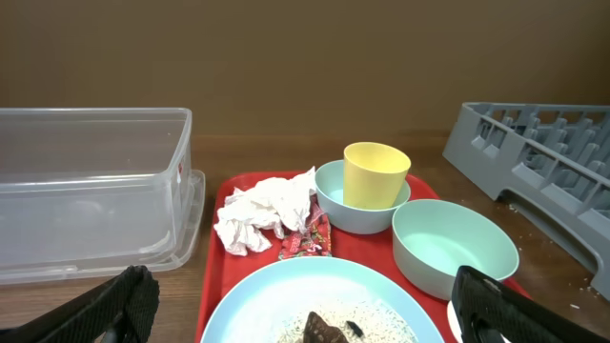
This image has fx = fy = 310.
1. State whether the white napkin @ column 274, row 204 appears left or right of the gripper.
left
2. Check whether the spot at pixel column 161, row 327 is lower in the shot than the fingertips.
yep
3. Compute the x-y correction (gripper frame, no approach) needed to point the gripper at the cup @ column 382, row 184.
right by 0.084 metres; down by 0.088 metres
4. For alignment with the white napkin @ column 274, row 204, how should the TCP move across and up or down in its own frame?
left by 0.037 metres; down by 0.122 metres
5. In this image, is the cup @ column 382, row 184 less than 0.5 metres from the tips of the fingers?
yep
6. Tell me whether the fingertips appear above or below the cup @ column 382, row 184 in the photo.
below
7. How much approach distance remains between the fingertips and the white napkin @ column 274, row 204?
~0.240 metres
